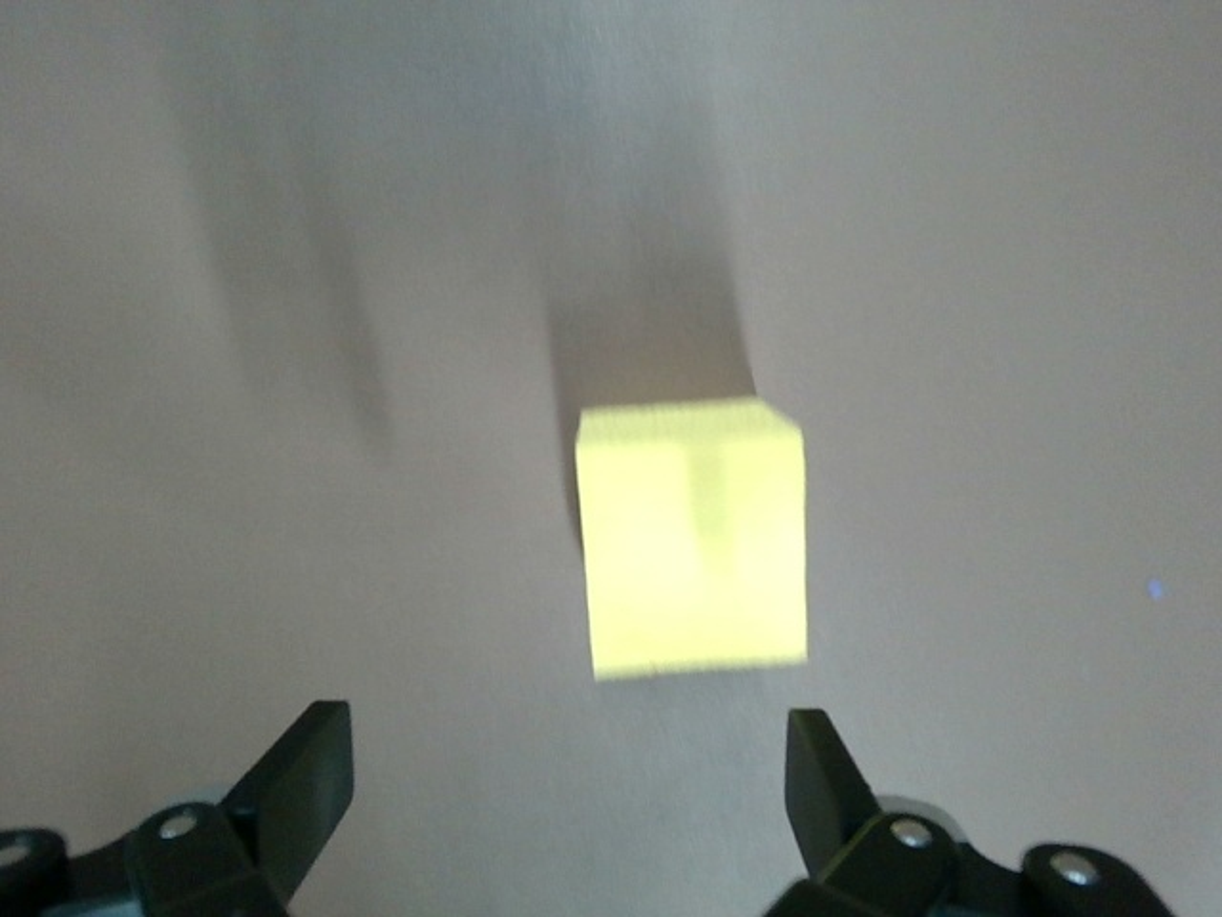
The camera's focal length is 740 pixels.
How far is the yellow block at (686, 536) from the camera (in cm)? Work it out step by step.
Real span: about 5.8 cm
Opposite edges: (584, 544), (803, 527)
Apparent span = sqrt((803 - 584)^2 + (544 - 527)^2) = 220 px
Depth = focal length * real span / apparent span = 740 * 5.8 / 220 = 19.5 cm
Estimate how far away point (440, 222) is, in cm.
23.3
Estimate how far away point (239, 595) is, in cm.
25.9
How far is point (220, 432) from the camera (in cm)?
24.6
